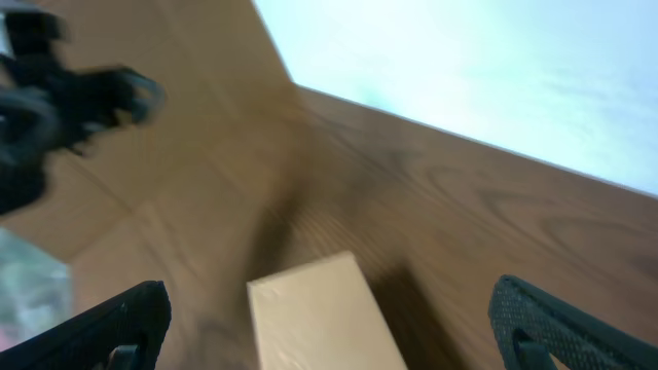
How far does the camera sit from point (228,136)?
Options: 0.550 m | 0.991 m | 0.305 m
0.991 m

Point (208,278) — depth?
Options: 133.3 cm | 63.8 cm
63.8 cm

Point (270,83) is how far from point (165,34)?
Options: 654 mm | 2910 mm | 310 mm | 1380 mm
310 mm

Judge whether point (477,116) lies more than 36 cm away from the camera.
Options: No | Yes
Yes

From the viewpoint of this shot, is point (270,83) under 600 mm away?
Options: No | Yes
No

